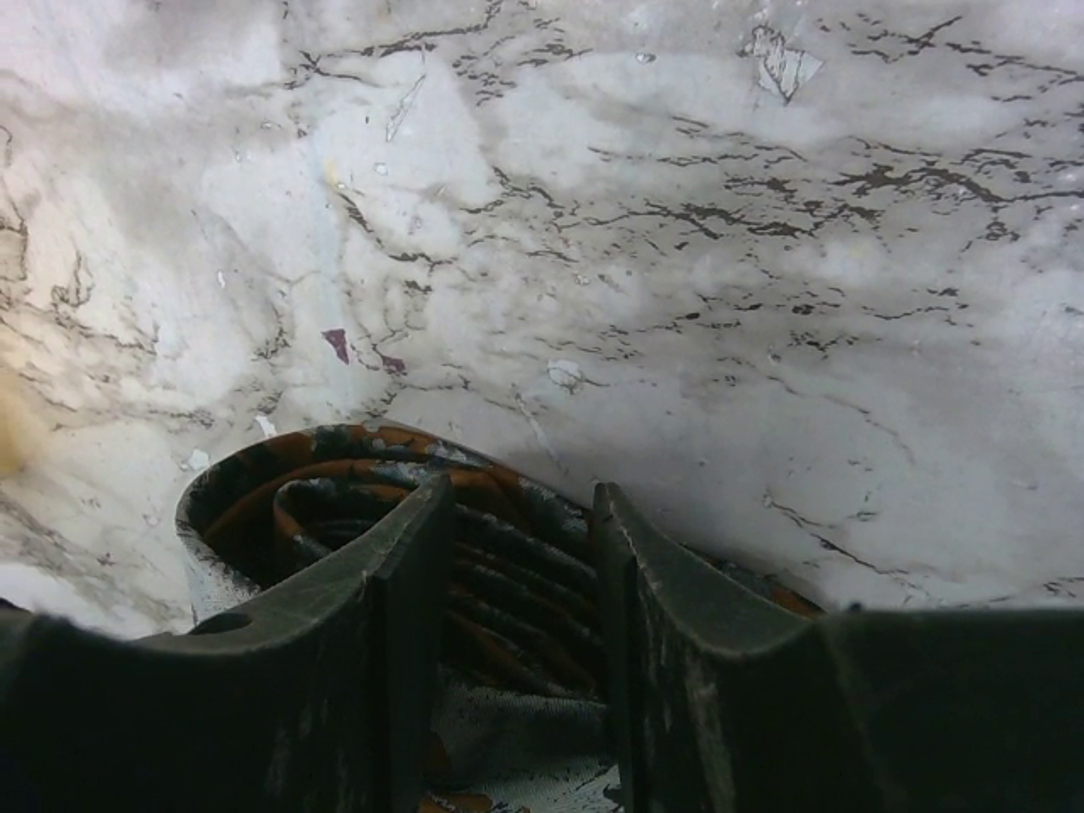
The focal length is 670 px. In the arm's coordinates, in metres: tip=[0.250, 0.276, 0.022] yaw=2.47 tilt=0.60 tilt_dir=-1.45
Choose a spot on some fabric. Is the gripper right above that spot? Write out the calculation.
Fabric: pixel (517, 744)
Where the gripper would land: (538, 480)
Gap right in the image ≈ 0.010 m (measured in the arm's xy plane; from this camera angle, the point appears left of the landing spot)
Gap up in the image ≈ -0.047 m
Image right, in the arm's axes = (cos(yaw), sin(yaw)) = (cos(2.47), sin(2.47)) = (-0.783, 0.622)
Image up, in the arm's axes = (-sin(yaw), cos(yaw)) = (-0.622, -0.783)
Move = gap right × image right + gap up × image up = 0.010 × (-0.783, 0.622) + (-0.047) × (-0.622, -0.783) = (0.021, 0.043) m
New position = tip + move = (0.250, 0.276) + (0.021, 0.043) = (0.271, 0.319) m
Length of the move = √(0.021² + 0.043²) = 0.048 m
Lined up (within 0.02 m)? 0.048 ≥ 0.02, so no
